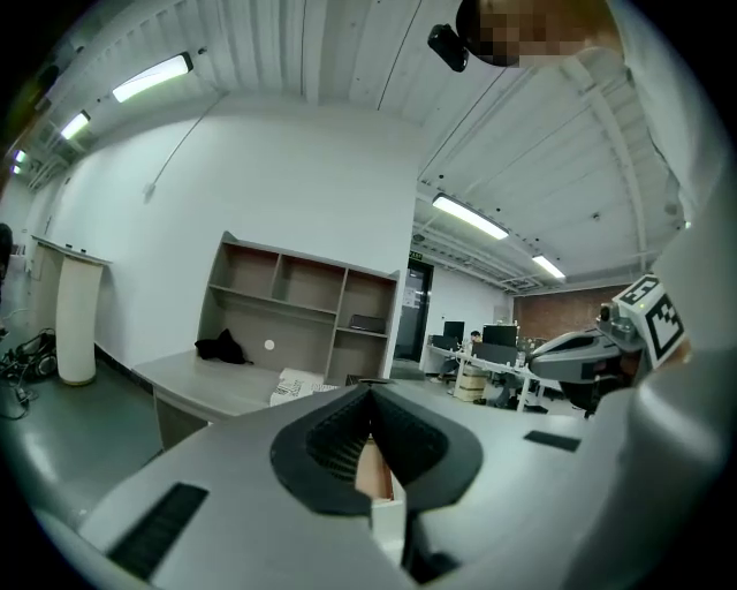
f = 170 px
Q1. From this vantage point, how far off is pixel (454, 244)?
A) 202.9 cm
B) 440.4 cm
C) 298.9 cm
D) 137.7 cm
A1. C

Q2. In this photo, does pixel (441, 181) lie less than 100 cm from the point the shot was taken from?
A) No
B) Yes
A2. A

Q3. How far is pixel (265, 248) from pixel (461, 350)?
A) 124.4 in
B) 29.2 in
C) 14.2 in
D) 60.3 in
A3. A

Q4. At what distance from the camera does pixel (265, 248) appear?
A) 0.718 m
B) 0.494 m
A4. A

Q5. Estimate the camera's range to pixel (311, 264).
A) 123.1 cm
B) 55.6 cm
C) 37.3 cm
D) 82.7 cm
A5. D

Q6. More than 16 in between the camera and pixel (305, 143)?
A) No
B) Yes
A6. B

